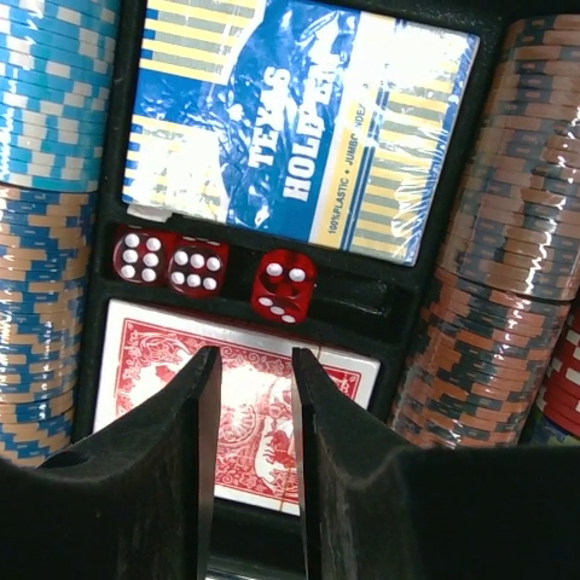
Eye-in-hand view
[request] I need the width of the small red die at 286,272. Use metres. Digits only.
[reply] 0.018
